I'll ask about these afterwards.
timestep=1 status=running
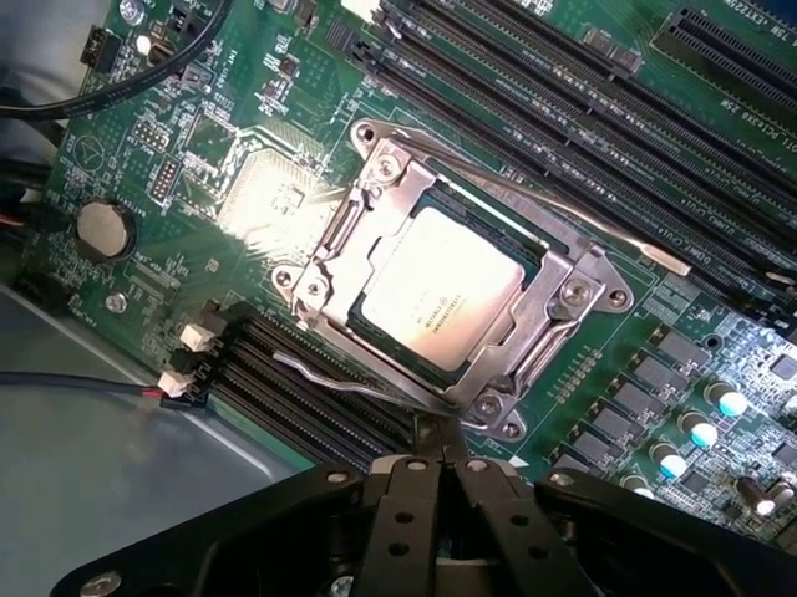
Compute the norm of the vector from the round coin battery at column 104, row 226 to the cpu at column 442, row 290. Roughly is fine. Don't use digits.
twelve centimetres
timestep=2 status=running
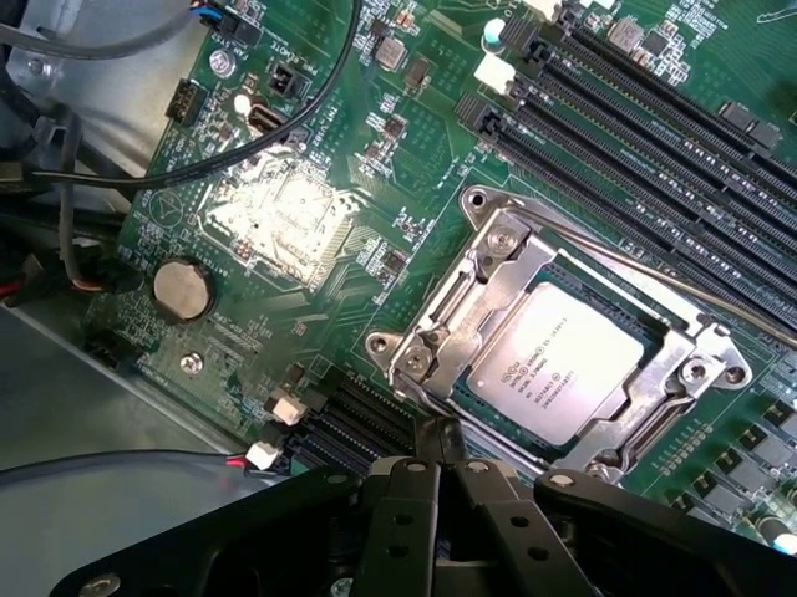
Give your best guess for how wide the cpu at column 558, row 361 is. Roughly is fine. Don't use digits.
four centimetres
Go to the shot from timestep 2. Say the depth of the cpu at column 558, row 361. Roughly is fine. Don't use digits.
fifteen centimetres
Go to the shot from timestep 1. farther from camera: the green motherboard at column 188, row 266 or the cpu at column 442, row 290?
the green motherboard
